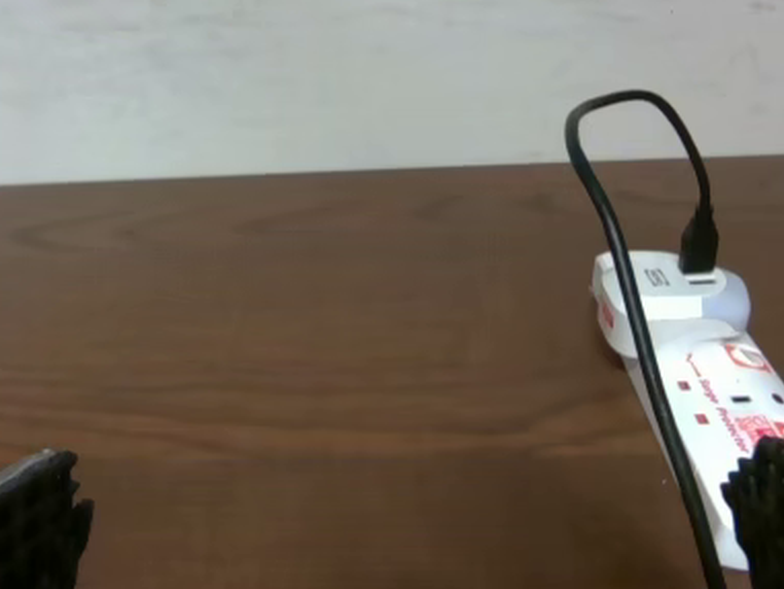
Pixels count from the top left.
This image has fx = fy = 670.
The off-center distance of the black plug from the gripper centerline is 6.0 inches to the right.
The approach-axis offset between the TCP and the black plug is 9.3 inches.
